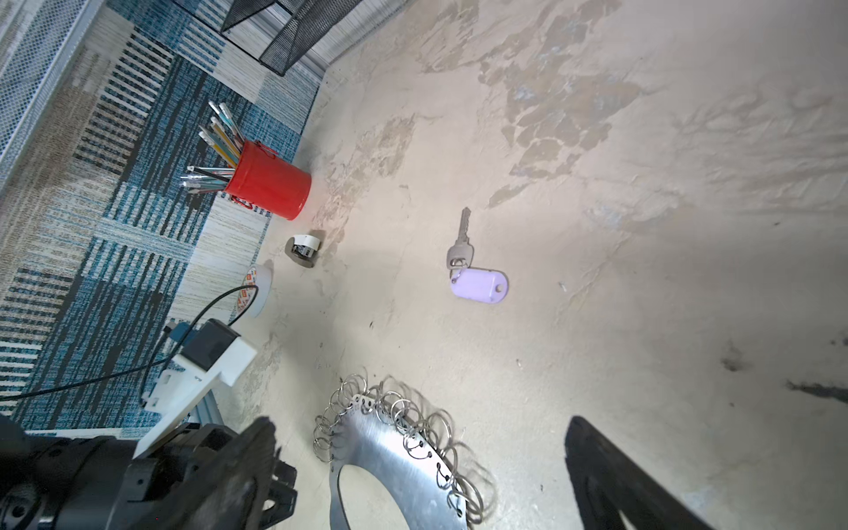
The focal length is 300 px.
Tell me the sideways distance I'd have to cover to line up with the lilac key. right 4.4 centimeters
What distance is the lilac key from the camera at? 22.9 centimeters
